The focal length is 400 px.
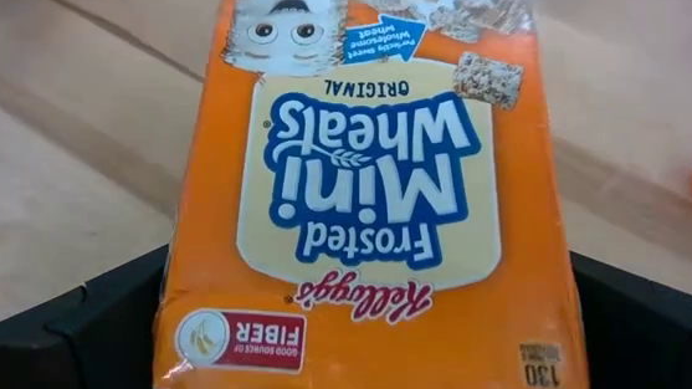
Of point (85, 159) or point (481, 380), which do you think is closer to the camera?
point (481, 380)

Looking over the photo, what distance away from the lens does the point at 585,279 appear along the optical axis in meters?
0.08

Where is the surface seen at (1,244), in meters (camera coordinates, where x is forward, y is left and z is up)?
(0.117, 0.104, -0.015)

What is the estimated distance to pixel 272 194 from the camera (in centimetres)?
7.5

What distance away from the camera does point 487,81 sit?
0.08 m

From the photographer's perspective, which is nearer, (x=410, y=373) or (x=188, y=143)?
(x=410, y=373)

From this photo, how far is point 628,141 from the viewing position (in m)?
0.13

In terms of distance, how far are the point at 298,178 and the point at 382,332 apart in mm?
31

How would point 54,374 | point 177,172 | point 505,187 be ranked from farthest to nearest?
point 177,172 → point 505,187 → point 54,374

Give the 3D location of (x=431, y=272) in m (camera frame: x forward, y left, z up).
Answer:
(0.071, -0.015, -0.013)

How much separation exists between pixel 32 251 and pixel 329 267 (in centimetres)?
10.2

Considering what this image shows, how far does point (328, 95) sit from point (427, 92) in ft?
0.06

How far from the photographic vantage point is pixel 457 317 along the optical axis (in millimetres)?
69

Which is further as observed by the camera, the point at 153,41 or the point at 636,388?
the point at 153,41

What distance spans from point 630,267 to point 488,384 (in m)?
0.08

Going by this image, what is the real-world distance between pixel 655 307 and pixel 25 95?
180 mm

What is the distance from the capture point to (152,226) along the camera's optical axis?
0.12m

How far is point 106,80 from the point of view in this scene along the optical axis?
0.439 feet

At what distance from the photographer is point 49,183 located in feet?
0.40

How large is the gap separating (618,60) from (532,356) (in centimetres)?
12.0

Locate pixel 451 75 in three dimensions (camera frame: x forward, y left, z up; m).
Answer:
(0.081, -0.021, 0.024)

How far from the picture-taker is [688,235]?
0.403 ft

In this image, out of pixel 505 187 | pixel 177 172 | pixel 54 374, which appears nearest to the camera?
pixel 54 374
